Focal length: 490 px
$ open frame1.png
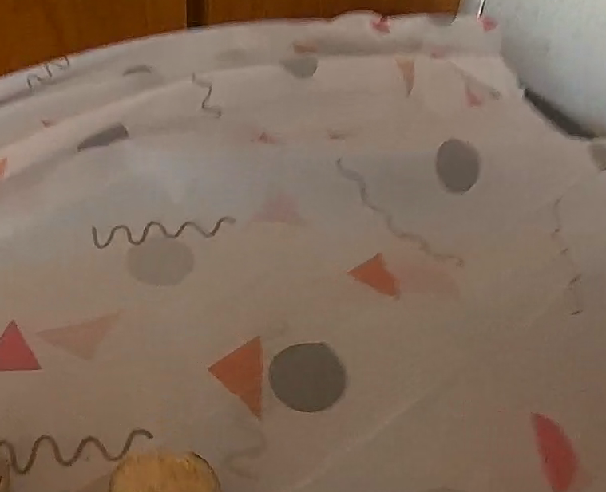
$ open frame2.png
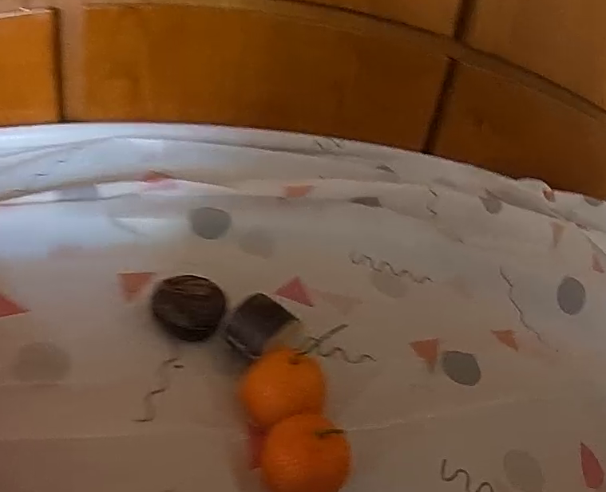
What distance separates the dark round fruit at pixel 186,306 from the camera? 25.9cm
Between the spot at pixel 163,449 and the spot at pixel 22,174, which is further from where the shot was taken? the spot at pixel 22,174
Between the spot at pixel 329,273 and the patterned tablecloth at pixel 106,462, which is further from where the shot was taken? the spot at pixel 329,273
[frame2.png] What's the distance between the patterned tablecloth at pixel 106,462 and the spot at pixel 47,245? 17.1cm
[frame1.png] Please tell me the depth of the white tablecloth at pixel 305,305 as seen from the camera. 21.3cm
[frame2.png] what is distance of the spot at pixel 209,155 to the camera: 43.4cm
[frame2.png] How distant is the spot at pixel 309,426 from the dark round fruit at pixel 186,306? 10.0cm
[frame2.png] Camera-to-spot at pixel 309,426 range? 19.8cm
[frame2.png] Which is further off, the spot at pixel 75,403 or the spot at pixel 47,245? the spot at pixel 47,245
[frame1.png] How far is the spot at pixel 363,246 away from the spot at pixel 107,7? 26.1cm
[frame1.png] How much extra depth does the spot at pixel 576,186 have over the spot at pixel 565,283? 4.0cm
